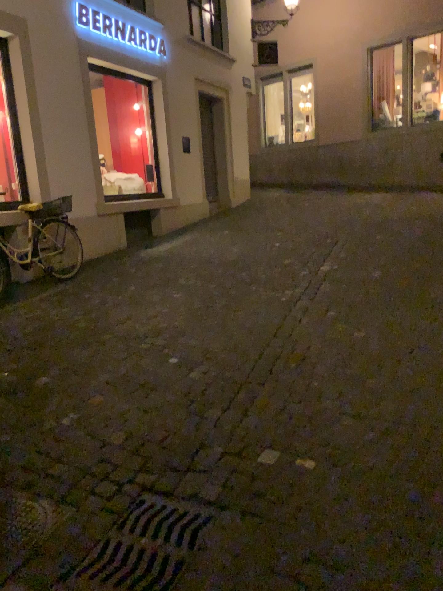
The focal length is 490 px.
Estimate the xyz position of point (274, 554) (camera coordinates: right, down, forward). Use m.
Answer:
(0.19, 0.94, 1.73)

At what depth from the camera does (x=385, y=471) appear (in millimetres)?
2078

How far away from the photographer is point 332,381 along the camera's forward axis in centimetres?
294

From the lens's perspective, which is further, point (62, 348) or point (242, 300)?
point (242, 300)

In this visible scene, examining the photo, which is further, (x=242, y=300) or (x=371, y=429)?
(x=242, y=300)

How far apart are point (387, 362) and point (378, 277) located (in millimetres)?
2069

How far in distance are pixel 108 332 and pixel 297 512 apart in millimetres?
2490

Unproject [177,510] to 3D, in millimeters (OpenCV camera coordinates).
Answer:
(-180, 927, 2045)

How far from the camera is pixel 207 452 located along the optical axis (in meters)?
2.41

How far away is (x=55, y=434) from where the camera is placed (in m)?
2.63

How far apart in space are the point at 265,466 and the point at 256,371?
1.03 meters

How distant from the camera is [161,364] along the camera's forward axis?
342cm

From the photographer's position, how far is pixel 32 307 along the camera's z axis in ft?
15.5

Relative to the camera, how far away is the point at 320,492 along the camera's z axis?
6.61 ft

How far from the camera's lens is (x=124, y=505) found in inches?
82.5

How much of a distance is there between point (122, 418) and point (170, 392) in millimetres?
379

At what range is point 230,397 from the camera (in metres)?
2.94

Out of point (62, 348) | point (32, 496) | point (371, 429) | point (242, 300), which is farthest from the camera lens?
point (242, 300)

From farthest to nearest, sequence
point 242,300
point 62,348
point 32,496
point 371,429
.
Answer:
1. point 242,300
2. point 62,348
3. point 371,429
4. point 32,496

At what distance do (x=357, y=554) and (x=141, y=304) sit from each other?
10.9ft

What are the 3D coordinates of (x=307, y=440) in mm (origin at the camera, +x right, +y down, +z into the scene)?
(421, 740, 2377)

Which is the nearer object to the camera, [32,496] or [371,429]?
[32,496]

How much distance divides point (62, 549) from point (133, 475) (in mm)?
468
